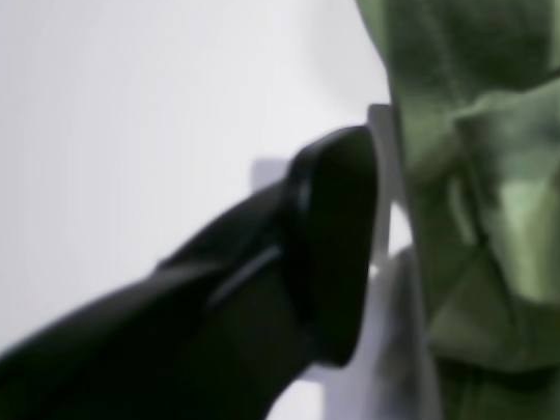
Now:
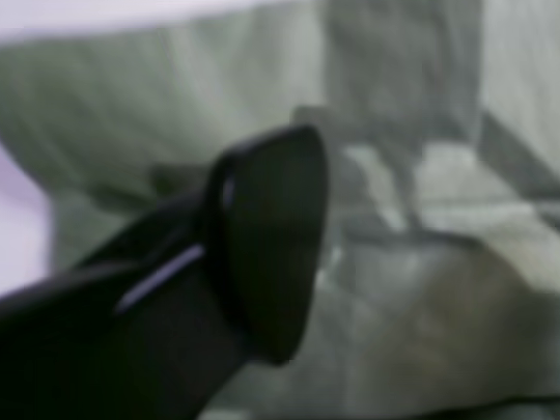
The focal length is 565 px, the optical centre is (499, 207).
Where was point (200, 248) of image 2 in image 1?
on the gripper
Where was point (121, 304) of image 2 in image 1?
on the gripper
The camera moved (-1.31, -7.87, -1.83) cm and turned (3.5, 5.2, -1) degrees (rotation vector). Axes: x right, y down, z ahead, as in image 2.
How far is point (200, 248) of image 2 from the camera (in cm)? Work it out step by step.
Same point in image 1: it moves with the camera, so can't triangulate
Depth by eye ≈ 7.7 cm
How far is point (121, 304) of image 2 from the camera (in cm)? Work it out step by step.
Same point in image 1: it moves with the camera, so can't triangulate
Depth by eye ≈ 6.5 cm
